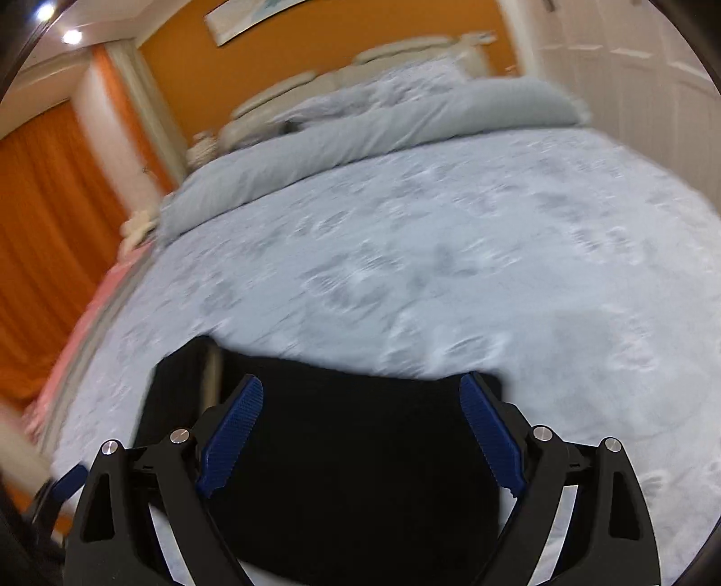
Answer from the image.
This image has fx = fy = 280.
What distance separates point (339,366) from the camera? Approximately 0.274 metres
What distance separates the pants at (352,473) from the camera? Approximately 0.187 metres
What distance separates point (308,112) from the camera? Approximately 1.136 metres
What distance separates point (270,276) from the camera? Approximately 0.458 metres
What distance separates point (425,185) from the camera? Approximately 0.508 metres
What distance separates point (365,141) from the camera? Approximately 0.757 metres
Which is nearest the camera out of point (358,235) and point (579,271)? Point (579,271)
